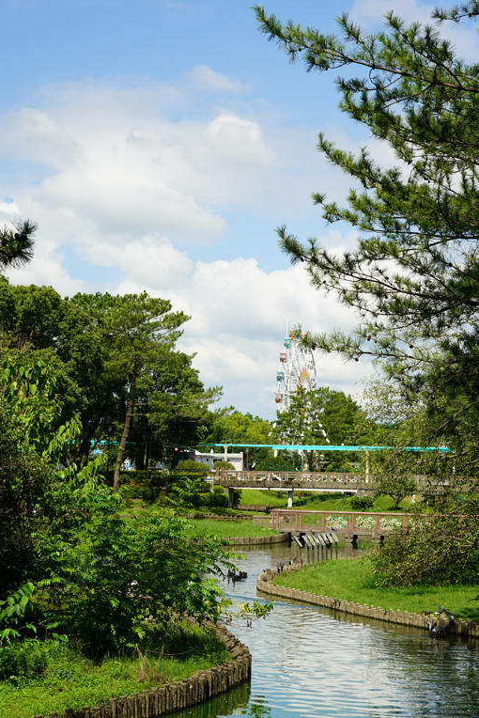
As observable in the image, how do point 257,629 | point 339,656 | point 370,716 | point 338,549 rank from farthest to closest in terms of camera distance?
point 338,549 → point 257,629 → point 339,656 → point 370,716

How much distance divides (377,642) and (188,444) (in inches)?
1786

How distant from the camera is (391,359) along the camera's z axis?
33.5ft

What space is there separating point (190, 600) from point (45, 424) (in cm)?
439

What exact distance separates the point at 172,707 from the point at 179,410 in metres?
43.9

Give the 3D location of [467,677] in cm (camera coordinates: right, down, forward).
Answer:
(443, 618, 1537)

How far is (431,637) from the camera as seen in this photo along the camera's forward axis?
63.5ft

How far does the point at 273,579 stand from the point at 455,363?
64.9 feet

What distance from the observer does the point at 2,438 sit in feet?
41.5

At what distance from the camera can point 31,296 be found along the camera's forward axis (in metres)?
45.0

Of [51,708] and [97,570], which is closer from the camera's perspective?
[51,708]

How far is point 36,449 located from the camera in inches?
594

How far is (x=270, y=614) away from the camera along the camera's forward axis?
22.4 metres

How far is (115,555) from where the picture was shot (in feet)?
44.1

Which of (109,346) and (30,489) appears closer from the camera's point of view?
(30,489)

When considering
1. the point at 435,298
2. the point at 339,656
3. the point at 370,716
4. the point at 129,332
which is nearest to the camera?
the point at 435,298

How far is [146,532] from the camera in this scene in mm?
13889

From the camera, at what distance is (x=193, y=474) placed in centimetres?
5949

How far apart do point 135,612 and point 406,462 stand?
341 inches

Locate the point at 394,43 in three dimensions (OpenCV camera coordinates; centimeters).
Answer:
(175, -353, 922)

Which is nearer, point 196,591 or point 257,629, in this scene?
point 196,591

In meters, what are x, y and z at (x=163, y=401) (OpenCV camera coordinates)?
(-5.16, 2.93, 54.98)

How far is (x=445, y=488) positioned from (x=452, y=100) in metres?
12.9
